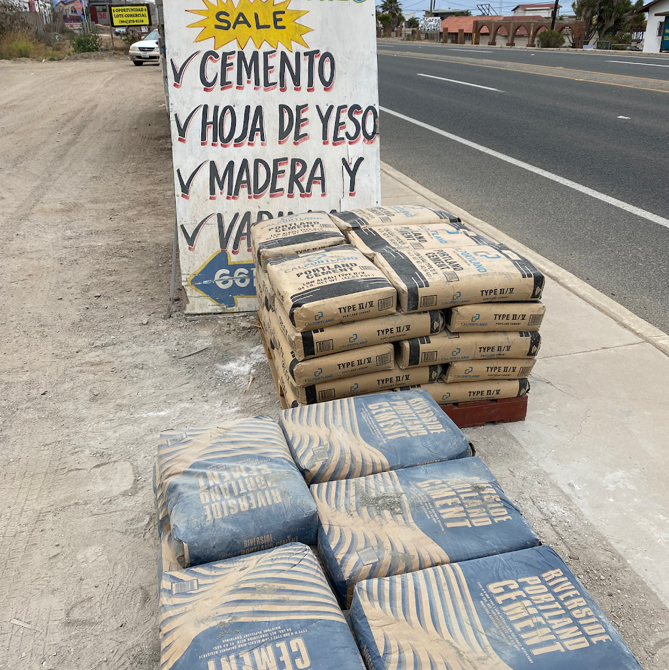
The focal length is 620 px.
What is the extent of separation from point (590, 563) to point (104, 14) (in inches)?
1896

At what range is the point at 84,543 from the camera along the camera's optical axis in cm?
285

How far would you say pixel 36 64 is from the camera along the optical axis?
81.7 ft

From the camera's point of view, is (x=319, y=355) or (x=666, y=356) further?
(x=666, y=356)

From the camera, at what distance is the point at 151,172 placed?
9.70 meters

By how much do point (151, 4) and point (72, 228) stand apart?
30.3m

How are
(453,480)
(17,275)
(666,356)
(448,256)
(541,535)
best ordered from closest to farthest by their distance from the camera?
(453,480) < (541,535) < (448,256) < (666,356) < (17,275)

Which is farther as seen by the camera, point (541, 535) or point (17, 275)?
point (17, 275)

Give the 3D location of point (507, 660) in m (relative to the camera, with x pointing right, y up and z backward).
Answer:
(0.49, -0.91, -1.73)

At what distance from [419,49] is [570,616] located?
120ft

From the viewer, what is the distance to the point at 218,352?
14.8 feet

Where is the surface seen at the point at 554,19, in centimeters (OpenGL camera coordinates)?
(1767, 2529, -4944)

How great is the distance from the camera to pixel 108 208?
7.95 meters

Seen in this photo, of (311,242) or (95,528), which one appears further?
(311,242)

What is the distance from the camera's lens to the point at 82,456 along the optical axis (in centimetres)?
342

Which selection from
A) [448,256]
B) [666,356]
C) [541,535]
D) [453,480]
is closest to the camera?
[453,480]

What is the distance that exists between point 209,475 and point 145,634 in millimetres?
686

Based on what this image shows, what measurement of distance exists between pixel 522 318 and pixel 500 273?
301 millimetres

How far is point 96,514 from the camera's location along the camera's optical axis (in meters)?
3.02

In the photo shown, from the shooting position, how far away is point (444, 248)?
11.8ft

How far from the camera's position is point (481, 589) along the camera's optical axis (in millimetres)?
1941

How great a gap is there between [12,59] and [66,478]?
28732 millimetres

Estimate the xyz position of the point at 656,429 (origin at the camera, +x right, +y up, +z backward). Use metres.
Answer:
(1.84, -0.54, -3.53)
